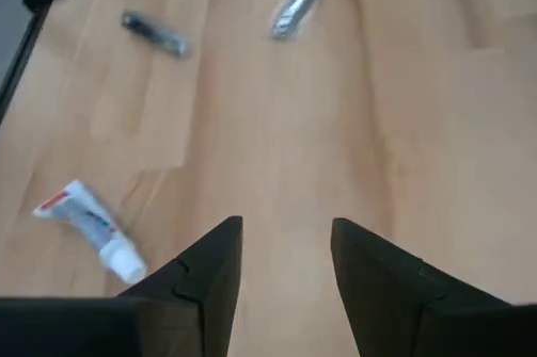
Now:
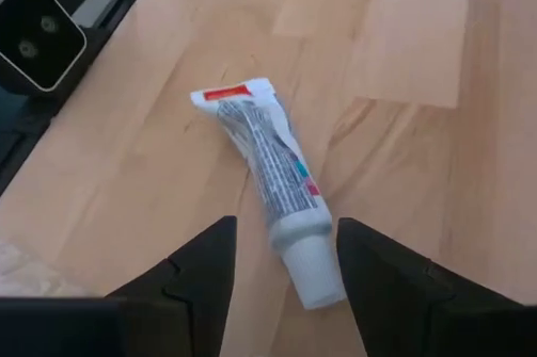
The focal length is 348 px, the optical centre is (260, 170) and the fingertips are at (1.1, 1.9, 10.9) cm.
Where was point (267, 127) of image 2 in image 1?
[81, 209]
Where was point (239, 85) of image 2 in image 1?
[62, 191]
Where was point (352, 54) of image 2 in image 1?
[135, 142]
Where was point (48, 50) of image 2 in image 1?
out of view
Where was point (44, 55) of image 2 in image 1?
out of view
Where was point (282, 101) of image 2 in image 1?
[91, 187]
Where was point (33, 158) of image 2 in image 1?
out of view
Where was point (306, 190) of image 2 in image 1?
[109, 231]
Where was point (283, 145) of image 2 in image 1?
[91, 215]
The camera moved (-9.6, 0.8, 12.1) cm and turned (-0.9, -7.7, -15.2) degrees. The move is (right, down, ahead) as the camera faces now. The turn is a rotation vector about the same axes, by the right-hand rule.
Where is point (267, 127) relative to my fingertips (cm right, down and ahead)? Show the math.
Match in image 1: (81, 209)
Lens distortion: small
With the camera's turn undone = (81, 209) rotated by (0.9, 7.7, 15.2) degrees = (133, 162)
Disparity in x = 133 − 267 = -134 px
Pixels from centre = 133 − 260 = -127 px
Depth = (focal length × move right − pixels from centre × move ahead) / disparity = (348 × (-9.6) − (-127) × 12.1) / (-134) = (-3340.8 − (-1536.7)) / (-134) = -1804.1 / (-134) = 13.5 cm
Right of the camera = (x − centre x) × depth / focal length = (267 − 260) × 13.5 / 348 = 0.3 cm
Down from the camera = (y − centre y) × depth / focal length = (127 − 170) × 13.5 / 348 = -1.7 cm
From the fingertips = (right, down, depth) − fingertips = (0.3, -1.7, 13.5) − (1.1, 1.9, 10.9) = (-0.8, -3.6, 2.6) cm
Between the fingers? no
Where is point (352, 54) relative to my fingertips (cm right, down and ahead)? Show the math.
Match in image 1: (135, 142)
Lens distortion: small
With the camera's turn undone = (135, 142) rotated by (0.9, 7.7, 15.2) degrees = (197, 113)
Disparity in x = 197 − 352 = -155 px
Pixels from centre = 197 − 260 = -63 px
Depth = (focal length × move right − pixels from centre × move ahead) / disparity = (348 × (-9.6) − (-63) × 12.1) / (-155) = (-3340.8 − (-762.3)) / (-155) = -2578.5 / (-155) = 16.6 cm
Right of the camera = (x − centre x) × depth / focal length = (352 − 260) × 16.6 / 348 = 4.4 cm
Down from the camera = (y − centre y) × depth / focal length = (54 − 170) × 16.6 / 348 = -5.5 cm
From the fingertips = (right, down, depth) − fingertips = (4.4, -5.5, 16.6) − (1.1, 1.9, 10.9) = (3.3, -7.4, 5.7) cm
Between the fingers? no
